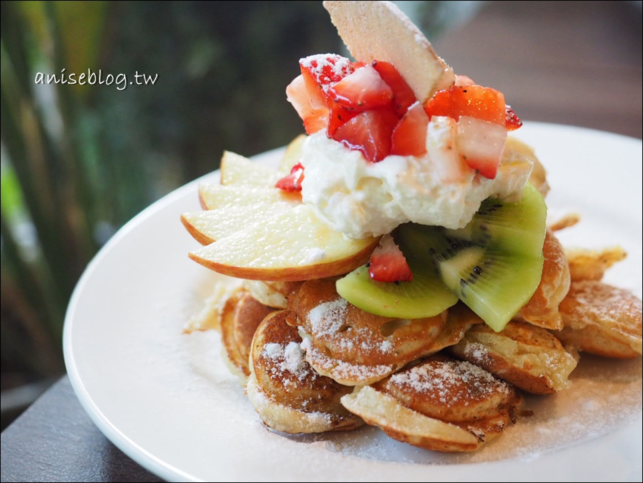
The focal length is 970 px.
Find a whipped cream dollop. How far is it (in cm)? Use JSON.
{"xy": [402, 185], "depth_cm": 29.0}
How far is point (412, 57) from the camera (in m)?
0.297
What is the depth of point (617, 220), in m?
0.413
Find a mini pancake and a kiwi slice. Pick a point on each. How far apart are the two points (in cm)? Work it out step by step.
Mini pancake: pixel (438, 404), depth ≈ 29.8 cm
Kiwi slice: pixel (493, 256), depth ≈ 31.3 cm
Difference in the image plane ≈ 5.0 cm
Depth difference = 31.3 − 29.8 = 1.5 cm
Distance = √(difference in the image plane² + depth difference²) = √(5.0² + 1.5²) = 5.2 cm
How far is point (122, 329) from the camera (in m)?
0.361
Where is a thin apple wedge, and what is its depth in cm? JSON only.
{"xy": [286, 250], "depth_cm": 31.5}
